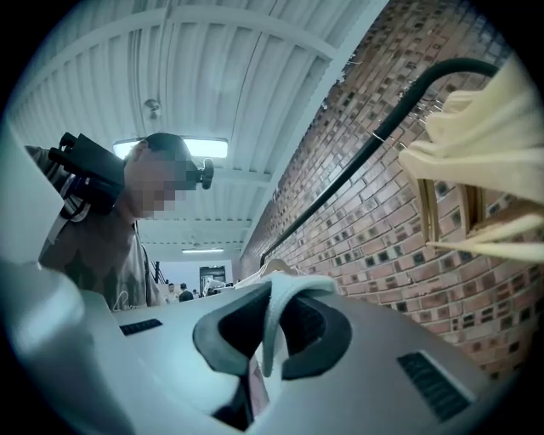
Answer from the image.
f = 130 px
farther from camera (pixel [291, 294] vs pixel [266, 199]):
Pixel [266, 199]
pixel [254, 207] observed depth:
2.73 meters
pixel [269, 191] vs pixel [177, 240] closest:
Pixel [269, 191]
